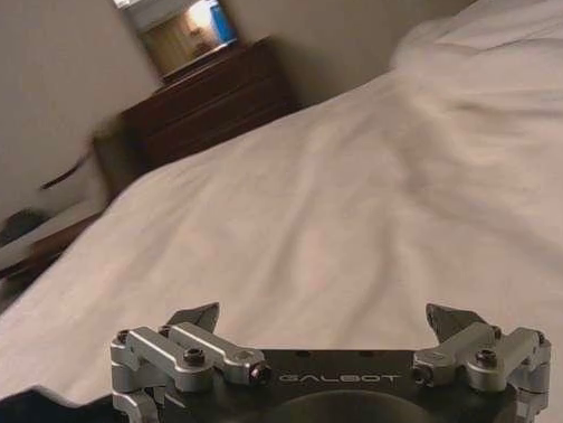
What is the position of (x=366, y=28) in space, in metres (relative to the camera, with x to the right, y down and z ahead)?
(0.609, -1.300, 3.063)

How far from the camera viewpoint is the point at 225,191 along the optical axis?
0.957m

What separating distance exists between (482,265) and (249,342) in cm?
24.0

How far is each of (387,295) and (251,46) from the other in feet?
8.469

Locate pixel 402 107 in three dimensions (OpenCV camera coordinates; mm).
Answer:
(269, -230, 955)

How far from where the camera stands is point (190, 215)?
0.925 metres

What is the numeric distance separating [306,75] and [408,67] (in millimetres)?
2134

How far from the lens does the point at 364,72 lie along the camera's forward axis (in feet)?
10.439

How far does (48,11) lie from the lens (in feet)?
10.256

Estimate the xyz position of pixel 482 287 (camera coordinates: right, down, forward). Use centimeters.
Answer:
(17.8, 6.7, 37.8)

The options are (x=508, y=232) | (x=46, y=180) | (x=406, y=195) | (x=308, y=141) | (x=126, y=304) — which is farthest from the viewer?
(x=46, y=180)

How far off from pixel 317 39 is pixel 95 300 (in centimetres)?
280.9

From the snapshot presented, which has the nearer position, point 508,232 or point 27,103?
point 508,232

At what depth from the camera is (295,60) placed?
3.182m

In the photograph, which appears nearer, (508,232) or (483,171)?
(508,232)

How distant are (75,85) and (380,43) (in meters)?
2.276

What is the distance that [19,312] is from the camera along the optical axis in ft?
2.918

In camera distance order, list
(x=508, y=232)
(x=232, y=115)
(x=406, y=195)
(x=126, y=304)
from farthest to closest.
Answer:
(x=232, y=115) > (x=126, y=304) > (x=406, y=195) > (x=508, y=232)

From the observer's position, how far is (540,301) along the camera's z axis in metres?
0.333

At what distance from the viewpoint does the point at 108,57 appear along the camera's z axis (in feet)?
10.609

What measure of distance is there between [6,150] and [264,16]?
2.293m

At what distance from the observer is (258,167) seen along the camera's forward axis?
3.288ft

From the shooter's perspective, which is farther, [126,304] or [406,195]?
[126,304]
